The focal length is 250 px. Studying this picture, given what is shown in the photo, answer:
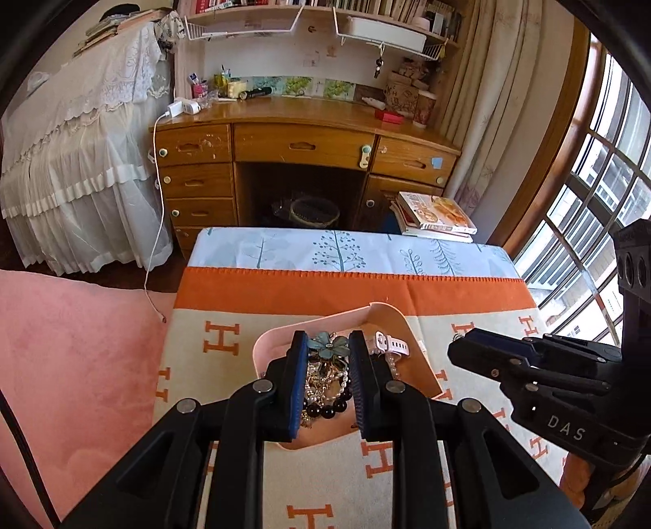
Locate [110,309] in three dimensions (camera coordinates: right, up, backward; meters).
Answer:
(-0.474, -0.073, -0.401)

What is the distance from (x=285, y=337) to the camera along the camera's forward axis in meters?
0.272

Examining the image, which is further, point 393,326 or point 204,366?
point 393,326

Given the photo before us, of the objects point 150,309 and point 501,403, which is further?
point 150,309

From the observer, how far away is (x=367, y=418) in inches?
2.69

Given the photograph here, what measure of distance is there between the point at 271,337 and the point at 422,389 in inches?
7.13

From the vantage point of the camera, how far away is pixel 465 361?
131 mm

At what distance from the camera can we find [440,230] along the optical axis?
2.258ft

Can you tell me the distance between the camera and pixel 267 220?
3.931 ft

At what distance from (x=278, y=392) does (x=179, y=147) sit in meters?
0.957

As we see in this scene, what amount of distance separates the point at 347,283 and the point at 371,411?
297 millimetres

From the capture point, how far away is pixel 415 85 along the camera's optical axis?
89.0 cm

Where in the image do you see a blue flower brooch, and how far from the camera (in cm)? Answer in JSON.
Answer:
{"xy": [328, 345], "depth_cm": 27.9}

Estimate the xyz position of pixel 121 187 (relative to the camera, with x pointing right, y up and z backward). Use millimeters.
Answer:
(-792, 347, -691)

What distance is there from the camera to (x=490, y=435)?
4.9cm

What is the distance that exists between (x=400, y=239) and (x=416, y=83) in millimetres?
1005

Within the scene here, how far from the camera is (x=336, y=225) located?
3.906 ft

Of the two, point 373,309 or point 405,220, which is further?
point 405,220
